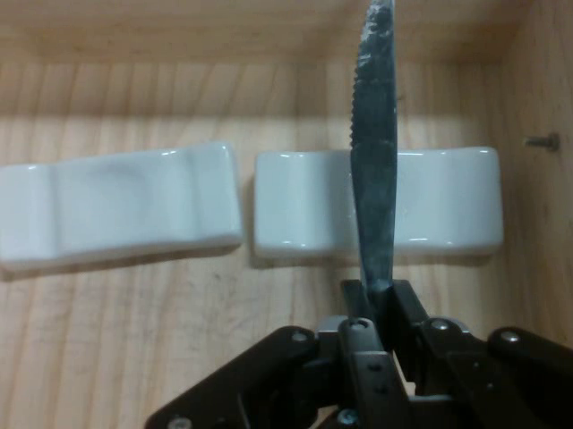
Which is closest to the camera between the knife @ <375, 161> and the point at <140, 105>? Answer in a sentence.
Weighing the knife @ <375, 161> against the point at <140, 105> for camera distance, the nearer is the knife @ <375, 161>.
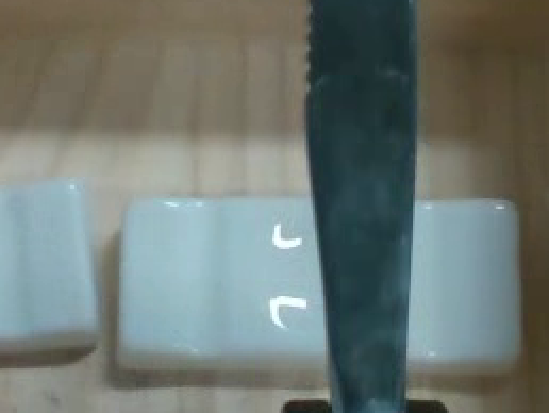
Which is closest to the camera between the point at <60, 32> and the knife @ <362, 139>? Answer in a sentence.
Weighing the point at <60, 32> against the knife @ <362, 139> for camera distance, the nearer is the knife @ <362, 139>.
